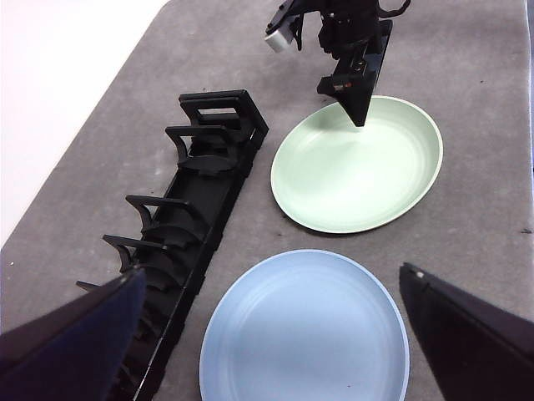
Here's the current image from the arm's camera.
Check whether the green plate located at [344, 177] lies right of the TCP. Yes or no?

yes

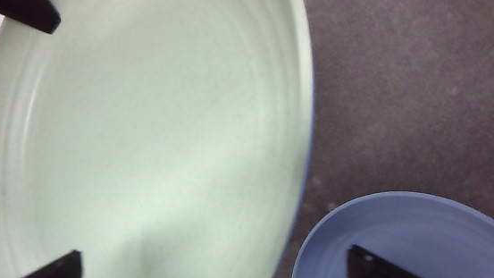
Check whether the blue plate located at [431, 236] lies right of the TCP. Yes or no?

yes

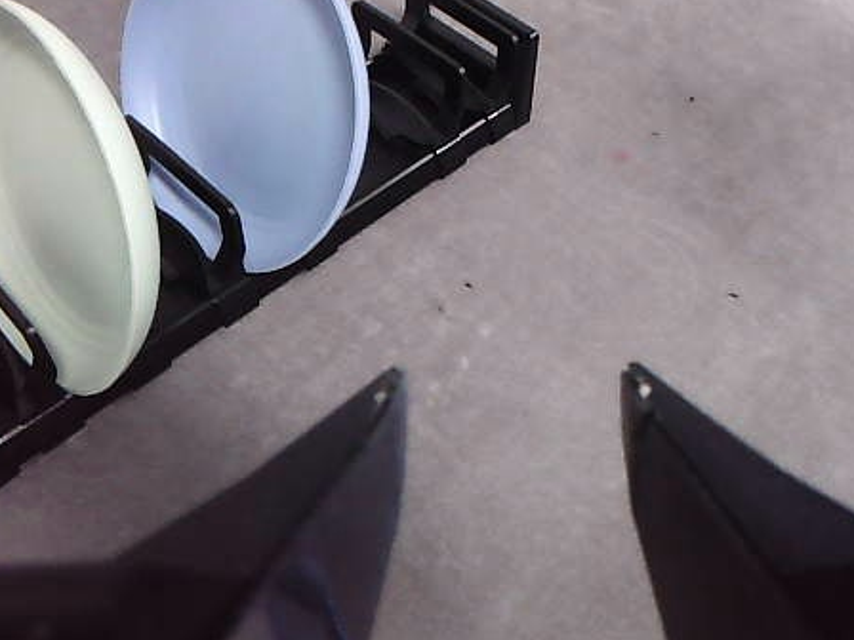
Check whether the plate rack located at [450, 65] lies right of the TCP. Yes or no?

no

